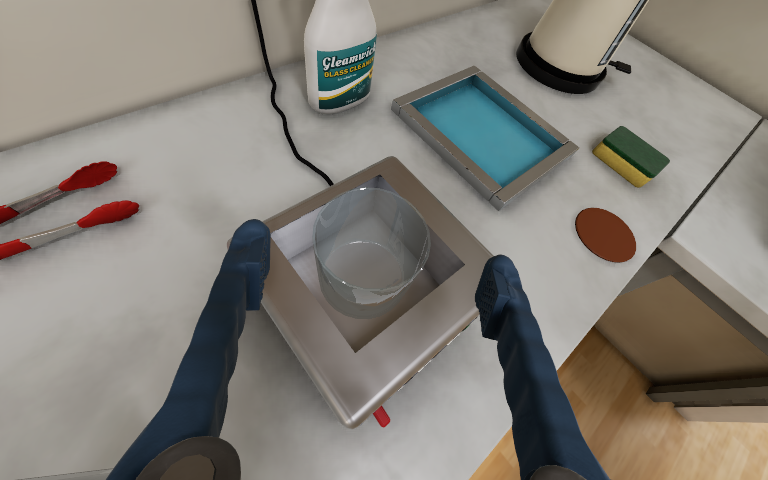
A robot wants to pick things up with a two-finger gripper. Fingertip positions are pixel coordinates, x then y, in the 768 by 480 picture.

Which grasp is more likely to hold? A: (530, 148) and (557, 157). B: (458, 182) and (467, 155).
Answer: B

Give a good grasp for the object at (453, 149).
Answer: [[546, 153], [573, 162]]

